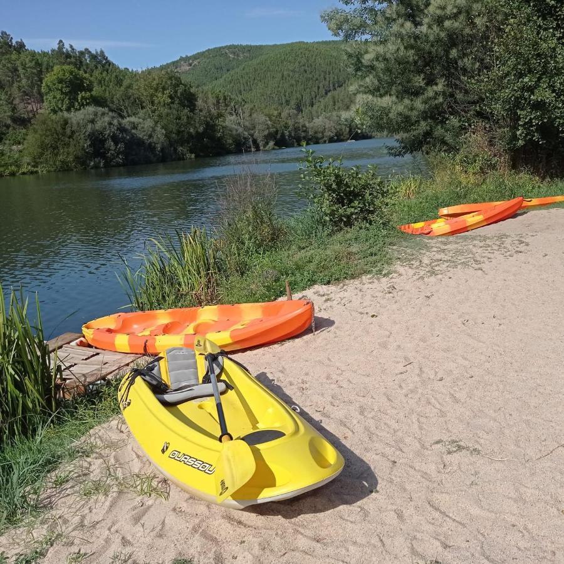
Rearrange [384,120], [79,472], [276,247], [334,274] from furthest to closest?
[384,120], [276,247], [334,274], [79,472]

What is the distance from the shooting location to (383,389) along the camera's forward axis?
5.03 m

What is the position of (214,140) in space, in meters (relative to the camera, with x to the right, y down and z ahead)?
(-8.59, -17.85, 65.81)

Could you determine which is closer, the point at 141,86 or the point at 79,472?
the point at 79,472

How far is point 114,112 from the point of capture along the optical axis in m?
61.4

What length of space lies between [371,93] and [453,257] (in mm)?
9454

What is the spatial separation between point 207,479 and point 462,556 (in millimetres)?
1594

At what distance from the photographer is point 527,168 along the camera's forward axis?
45.8 feet

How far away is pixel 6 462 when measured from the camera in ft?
14.1

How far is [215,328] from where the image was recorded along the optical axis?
6.96 meters

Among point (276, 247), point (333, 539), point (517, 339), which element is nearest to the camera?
point (333, 539)

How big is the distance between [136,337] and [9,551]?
142 inches

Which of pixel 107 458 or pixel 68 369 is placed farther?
pixel 68 369

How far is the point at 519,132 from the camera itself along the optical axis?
1262 cm

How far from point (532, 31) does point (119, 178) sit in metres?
32.0

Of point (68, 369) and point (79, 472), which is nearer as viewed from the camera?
point (79, 472)

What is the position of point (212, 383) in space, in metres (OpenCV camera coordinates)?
(-0.55, 0.80, 4.11)

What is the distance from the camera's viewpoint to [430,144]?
52.4 ft

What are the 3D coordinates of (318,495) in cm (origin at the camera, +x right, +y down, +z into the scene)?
(25, 148, 362)

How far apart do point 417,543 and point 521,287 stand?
4.94 m

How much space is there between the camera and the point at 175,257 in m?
9.02

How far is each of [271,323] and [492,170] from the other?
10.4 meters

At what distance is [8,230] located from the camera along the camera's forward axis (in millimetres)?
19500
